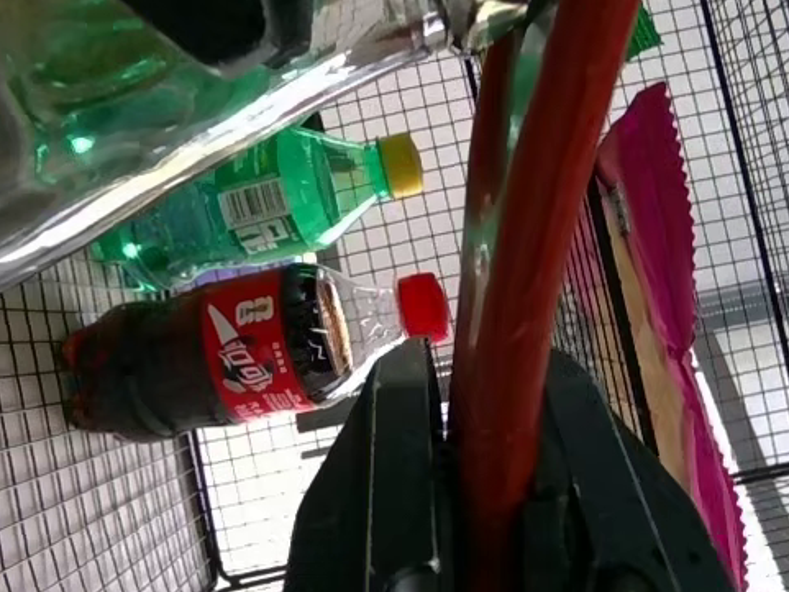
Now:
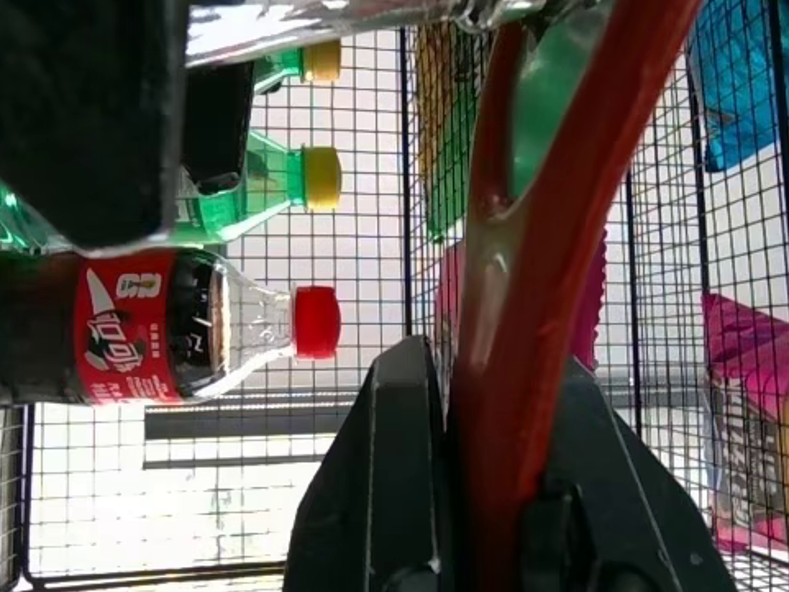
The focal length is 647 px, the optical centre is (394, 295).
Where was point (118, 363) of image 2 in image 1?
[253, 384]
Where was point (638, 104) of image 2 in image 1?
moved
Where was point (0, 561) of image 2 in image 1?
[199, 566]
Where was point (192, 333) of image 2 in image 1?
[312, 344]
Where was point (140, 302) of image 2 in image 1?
[258, 326]
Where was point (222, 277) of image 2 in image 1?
[328, 284]
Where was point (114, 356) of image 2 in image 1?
[247, 379]
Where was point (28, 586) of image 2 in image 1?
[226, 584]
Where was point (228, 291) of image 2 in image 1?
[338, 293]
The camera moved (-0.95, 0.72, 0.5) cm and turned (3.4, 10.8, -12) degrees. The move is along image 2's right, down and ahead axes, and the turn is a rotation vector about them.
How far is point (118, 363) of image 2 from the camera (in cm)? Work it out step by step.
Match in image 1: (253, 384)
Lens distortion: small
With the camera's turn undone = (253, 384) rotated by (-3.4, -10.8, 12) degrees = (96, 383)
Disparity in x = 96 - 118 = -22 px
Pixels from centre = 96 - 394 = -298 px
Depth = (focal length * move right - pixels from centre * move ahead) / disparity = (647 * (-0.95) - (-298) * 0.5) / (-22) = (-614.65 - (-149)) / (-22) = -465.65 / (-22) = 21.2 cm
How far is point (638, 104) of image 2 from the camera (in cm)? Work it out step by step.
Match in image 1: it moved, so can't triangulate
Estimated depth ≈ 5.5 cm
